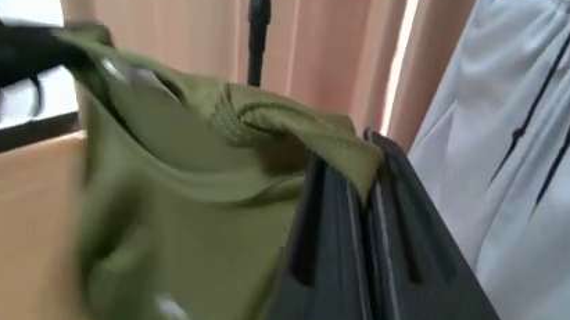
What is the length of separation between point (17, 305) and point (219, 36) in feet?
2.84

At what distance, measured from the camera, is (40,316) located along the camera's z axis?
115.4 cm

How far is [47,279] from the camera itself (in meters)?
1.25

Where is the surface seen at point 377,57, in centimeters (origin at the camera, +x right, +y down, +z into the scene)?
(14.2, -15.5, 67.5)

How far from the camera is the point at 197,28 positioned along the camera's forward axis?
0.91 m

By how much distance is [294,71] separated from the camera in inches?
32.12

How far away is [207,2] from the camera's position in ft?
2.83

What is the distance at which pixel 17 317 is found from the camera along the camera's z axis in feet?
3.78

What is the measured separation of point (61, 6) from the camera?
1211 millimetres

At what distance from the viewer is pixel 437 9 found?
60.4 centimetres

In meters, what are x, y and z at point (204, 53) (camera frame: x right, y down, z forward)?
(-0.164, -0.220, 0.950)

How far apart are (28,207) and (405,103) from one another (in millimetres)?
1292

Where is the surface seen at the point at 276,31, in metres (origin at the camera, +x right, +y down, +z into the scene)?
(-0.013, -0.233, 0.819)

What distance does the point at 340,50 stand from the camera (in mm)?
716

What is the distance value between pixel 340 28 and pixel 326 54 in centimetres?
5.6
